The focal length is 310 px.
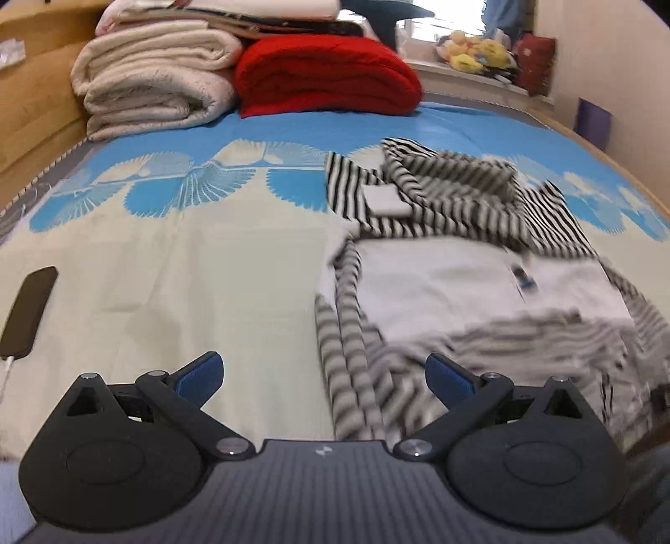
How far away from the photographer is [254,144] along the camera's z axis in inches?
25.60

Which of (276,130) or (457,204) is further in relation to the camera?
(276,130)

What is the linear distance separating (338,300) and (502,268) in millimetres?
221

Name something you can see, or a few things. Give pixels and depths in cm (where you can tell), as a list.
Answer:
- small black-and-white striped garment [452, 209]: 39.5 cm
- red folded blanket [326, 75]: 76.1 cm
- dark phone [27, 313]

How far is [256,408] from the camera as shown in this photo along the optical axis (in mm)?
234

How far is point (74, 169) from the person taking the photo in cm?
63.1

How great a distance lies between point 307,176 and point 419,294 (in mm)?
320

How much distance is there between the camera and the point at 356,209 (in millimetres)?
416

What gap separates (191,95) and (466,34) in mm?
1464

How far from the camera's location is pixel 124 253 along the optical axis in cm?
37.5

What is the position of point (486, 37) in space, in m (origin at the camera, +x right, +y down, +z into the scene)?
(1.038, -1.584, 1.353)

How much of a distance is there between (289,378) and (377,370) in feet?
0.258

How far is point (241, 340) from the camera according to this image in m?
0.283

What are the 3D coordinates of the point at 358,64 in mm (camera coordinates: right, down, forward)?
(92, -619, 735)

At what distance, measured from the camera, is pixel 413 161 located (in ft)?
1.562

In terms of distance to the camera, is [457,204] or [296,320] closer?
[296,320]

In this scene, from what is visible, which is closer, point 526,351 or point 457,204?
point 526,351

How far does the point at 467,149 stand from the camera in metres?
0.688
